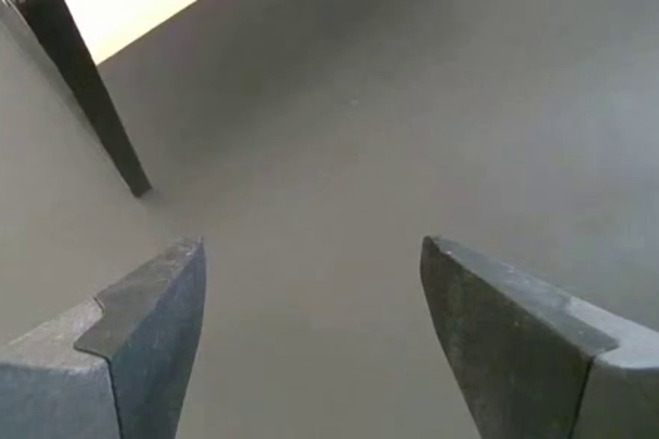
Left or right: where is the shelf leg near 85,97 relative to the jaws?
Left.
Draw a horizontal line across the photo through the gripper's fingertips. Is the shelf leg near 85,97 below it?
No.
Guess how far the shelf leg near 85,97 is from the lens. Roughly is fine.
16 cm.
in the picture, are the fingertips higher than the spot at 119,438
Yes.
